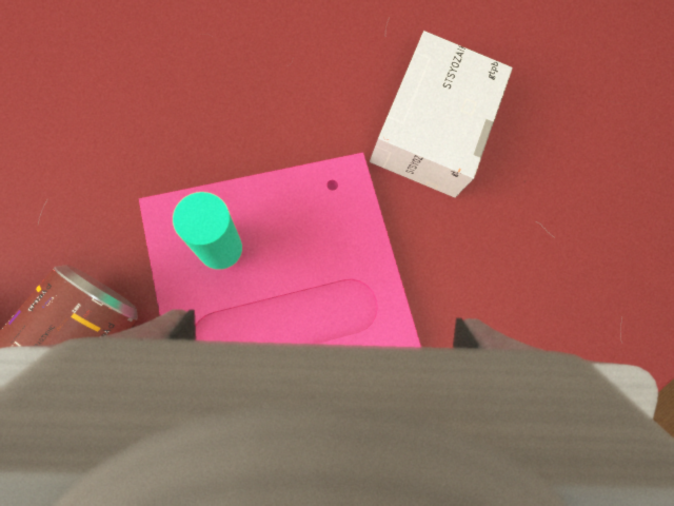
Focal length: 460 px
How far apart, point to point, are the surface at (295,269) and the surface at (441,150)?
Around 123 millimeters.
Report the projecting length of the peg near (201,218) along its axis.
Around 63 millimeters.
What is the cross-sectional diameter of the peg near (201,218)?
Around 28 millimeters.
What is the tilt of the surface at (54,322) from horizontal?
Around 6 deg.
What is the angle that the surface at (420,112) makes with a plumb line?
Around 90 deg.
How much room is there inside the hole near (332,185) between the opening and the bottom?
Around 7 millimeters.
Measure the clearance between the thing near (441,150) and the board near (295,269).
Around 5 millimeters.
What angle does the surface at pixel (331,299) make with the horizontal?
Around 0 deg.
